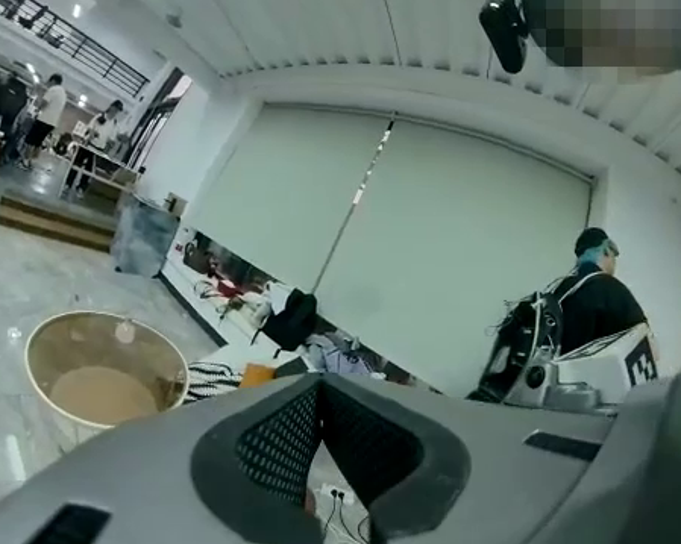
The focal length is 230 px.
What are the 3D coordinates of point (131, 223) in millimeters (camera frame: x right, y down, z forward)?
(-2108, -483, 1753)

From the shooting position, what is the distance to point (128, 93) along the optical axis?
3.931 m

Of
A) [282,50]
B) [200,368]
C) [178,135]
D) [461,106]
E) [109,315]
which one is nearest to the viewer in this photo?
[109,315]

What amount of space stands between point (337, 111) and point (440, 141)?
109.8cm

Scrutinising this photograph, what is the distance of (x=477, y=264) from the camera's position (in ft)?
4.944

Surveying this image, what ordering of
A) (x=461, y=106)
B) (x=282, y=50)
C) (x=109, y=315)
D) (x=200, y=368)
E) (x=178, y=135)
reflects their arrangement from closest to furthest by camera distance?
(x=109, y=315)
(x=200, y=368)
(x=461, y=106)
(x=282, y=50)
(x=178, y=135)

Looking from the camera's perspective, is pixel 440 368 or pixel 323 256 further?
pixel 323 256

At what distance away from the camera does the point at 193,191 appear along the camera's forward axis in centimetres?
226.4

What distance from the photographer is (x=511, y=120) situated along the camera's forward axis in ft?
4.315

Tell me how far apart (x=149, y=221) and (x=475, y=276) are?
2976 millimetres

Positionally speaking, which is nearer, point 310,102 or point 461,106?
point 461,106

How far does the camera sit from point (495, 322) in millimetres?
1413

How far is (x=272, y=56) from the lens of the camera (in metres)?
1.893

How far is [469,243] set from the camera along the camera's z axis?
1543 millimetres

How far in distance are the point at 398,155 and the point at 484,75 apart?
0.961m

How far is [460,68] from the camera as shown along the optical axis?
1.327 m

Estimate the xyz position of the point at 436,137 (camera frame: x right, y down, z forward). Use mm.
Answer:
(833, -1134, 1725)

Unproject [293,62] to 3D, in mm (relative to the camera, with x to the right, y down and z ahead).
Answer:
(-461, -2294, 1928)

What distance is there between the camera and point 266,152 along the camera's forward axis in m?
2.245

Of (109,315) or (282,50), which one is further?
(282,50)

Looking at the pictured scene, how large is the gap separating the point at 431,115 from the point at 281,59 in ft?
5.796

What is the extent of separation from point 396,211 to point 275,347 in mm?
1363

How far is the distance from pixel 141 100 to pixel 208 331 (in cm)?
763.5
